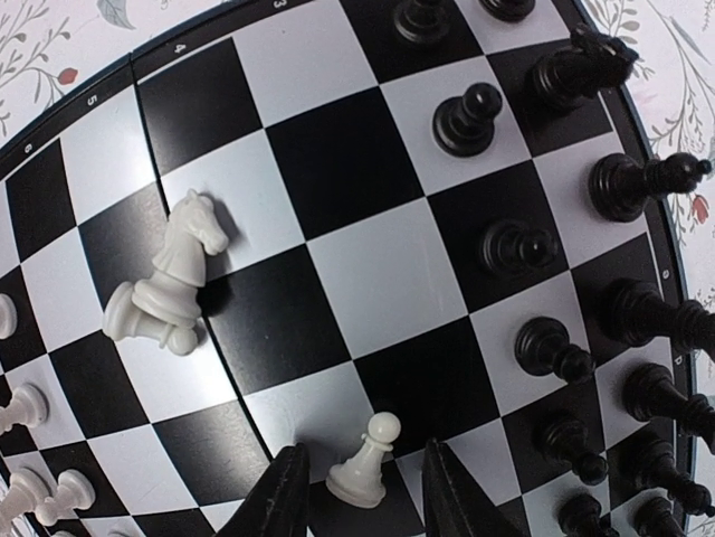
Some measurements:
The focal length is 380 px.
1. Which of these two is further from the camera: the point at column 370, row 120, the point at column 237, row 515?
The point at column 370, row 120 lies farther out.
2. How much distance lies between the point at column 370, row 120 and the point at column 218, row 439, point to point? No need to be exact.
About 10 cm apart.
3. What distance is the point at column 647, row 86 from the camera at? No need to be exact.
11 cm, roughly.
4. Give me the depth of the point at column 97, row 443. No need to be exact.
Roughly 10 cm from the viewpoint.
